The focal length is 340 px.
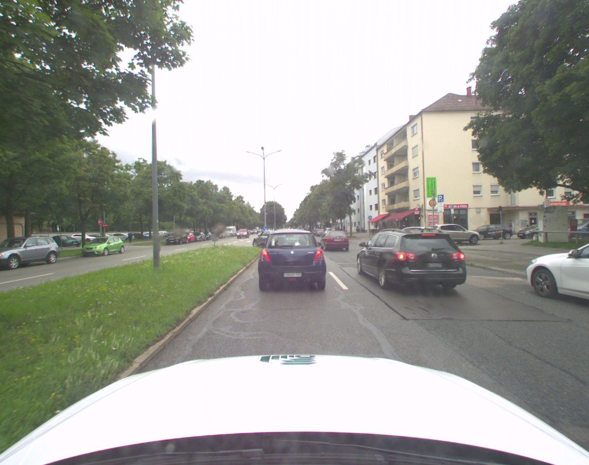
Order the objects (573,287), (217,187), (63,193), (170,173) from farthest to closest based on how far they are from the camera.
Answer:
(217,187), (170,173), (63,193), (573,287)

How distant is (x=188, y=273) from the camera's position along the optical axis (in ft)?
31.5

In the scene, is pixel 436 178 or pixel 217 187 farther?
pixel 217 187

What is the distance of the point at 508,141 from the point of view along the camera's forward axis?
17.5m

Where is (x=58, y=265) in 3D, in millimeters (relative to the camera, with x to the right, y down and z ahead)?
(-12693, 1743, 17654)

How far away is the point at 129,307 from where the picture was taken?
5612mm

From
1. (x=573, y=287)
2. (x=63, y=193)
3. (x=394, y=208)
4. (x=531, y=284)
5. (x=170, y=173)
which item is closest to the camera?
(x=573, y=287)

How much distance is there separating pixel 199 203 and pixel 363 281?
48332 millimetres

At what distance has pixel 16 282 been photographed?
10821 mm

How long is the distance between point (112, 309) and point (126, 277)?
157 inches

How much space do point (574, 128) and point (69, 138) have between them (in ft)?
55.5

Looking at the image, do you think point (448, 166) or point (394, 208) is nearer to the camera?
point (448, 166)

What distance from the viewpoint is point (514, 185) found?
23.4 meters

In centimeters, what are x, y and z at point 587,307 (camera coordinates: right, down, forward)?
(546, 139, 651)

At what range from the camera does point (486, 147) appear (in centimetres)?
1920

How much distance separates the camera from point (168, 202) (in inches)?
1655

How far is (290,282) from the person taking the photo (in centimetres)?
807

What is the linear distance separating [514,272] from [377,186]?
167 feet

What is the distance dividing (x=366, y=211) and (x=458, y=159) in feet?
98.7

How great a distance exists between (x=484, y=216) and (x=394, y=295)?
39209 millimetres

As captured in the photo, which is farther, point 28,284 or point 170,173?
point 170,173

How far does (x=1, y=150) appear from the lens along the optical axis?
19.3 ft

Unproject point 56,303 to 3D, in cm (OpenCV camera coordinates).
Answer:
(-422, 123, 582)
